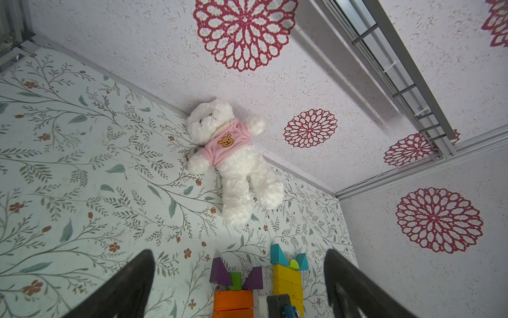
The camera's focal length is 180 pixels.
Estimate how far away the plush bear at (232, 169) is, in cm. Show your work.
Actual size ≈ 28.9 cm
Endpoints: (213, 100), (247, 219)
Size in pixels = √((247 − 213)² + (219 − 100)²) = 124 px
Distance from the camera = focal length × actual size ÷ size in pixels = 180 × 28.9 ÷ 124 = 42.0 cm
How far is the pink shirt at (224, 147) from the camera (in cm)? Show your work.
Actual size ≈ 12.3 cm
Endpoints: (210, 161), (246, 127)
Size in pixels = √((246 − 210)² + (161 − 127)²) = 50 px
Distance from the camera = focal length × actual size ÷ size in pixels = 180 × 12.3 ÷ 50 = 44.3 cm
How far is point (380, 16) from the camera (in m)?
0.239
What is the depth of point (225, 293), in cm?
34.9
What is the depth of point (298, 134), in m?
0.603
